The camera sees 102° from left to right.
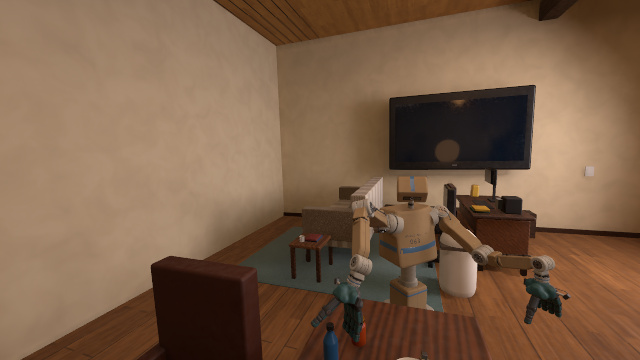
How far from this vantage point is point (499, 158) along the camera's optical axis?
485.6 cm

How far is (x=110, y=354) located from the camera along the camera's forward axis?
232.5 centimetres

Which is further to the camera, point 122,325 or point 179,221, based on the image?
point 179,221

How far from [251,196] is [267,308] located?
298.7cm

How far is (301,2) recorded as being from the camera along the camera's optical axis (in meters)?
4.59

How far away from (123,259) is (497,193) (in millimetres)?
6360

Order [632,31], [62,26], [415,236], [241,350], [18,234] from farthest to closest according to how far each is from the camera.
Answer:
[632,31] → [62,26] → [18,234] → [415,236] → [241,350]

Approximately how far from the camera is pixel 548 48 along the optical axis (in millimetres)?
4754

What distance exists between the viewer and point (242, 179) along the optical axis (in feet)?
17.28

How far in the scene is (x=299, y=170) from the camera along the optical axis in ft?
21.97

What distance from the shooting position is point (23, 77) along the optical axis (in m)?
2.29

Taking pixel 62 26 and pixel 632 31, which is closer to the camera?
pixel 62 26

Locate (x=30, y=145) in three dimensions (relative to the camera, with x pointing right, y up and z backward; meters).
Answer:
(-2.588, 0.308, -2.340)

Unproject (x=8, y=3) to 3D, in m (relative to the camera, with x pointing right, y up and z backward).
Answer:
(-2.622, 1.486, -2.203)

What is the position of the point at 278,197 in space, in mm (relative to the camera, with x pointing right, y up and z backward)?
(-1062, -448, -6697)

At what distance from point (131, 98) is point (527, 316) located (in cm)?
415.1

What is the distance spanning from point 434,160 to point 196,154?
4377mm

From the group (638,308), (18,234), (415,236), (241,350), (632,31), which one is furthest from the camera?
(632,31)

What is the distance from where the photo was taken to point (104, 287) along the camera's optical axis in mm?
2919

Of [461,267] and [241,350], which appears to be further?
[461,267]

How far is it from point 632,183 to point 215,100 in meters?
7.44

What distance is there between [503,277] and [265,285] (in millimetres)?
3125

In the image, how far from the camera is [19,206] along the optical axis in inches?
89.73
